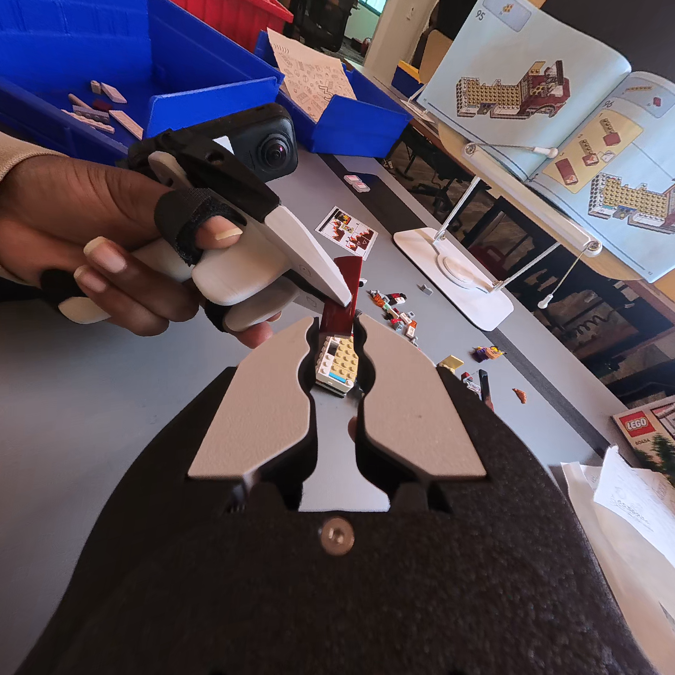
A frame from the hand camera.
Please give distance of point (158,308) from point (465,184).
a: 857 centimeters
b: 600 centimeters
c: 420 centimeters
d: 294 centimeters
c
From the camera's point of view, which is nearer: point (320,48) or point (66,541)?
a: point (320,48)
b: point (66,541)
b
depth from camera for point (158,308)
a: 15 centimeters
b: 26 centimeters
a
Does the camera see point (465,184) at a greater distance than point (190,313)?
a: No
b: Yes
b
